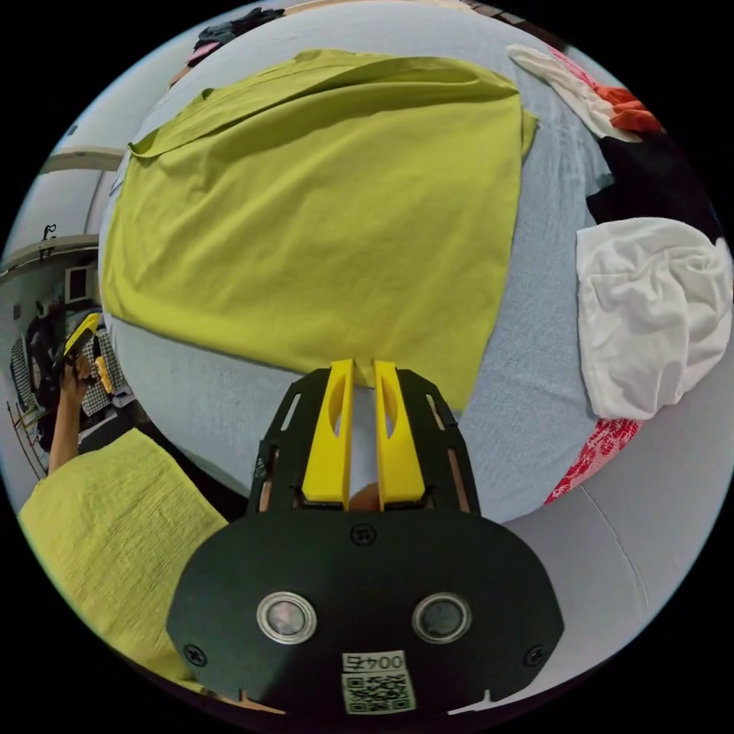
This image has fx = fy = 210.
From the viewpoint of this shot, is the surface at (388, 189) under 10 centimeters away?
nope
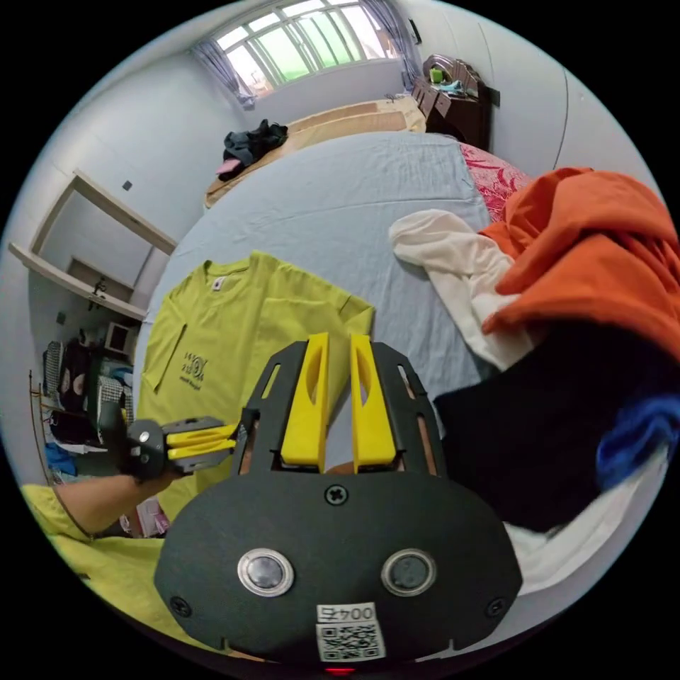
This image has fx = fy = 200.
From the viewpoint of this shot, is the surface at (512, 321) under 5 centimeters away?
nope
